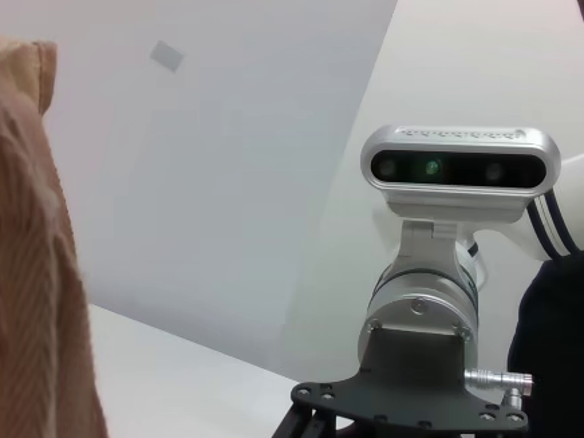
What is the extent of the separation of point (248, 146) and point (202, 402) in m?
0.290

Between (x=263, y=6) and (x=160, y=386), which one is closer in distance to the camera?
(x=160, y=386)

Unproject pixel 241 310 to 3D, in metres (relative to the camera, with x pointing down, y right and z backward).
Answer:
(0.097, -0.053, -0.865)

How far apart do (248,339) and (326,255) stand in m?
0.849

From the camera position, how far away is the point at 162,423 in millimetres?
572

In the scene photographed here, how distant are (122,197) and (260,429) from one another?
0.301m

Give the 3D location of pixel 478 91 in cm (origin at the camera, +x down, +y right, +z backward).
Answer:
(-25.5, 37.5, -170.5)

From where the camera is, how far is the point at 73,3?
769 millimetres

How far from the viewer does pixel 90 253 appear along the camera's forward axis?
0.823 meters

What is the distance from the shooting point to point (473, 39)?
168.4 centimetres

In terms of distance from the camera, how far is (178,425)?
58.1 centimetres

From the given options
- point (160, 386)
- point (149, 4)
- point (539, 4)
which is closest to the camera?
point (160, 386)

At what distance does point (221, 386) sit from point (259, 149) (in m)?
0.254

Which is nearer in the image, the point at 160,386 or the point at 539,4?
the point at 160,386

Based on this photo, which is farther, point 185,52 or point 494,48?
point 494,48

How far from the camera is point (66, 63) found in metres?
0.786

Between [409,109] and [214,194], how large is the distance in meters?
0.933

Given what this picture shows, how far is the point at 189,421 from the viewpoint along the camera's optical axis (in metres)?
0.595

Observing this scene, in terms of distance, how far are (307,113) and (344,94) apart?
42 millimetres

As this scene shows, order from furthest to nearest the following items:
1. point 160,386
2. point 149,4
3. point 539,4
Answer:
point 539,4 → point 149,4 → point 160,386

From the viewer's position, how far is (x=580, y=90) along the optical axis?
1.743m

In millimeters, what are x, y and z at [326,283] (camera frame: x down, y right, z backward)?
(136, 72, -1724)

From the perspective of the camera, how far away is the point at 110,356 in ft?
2.219
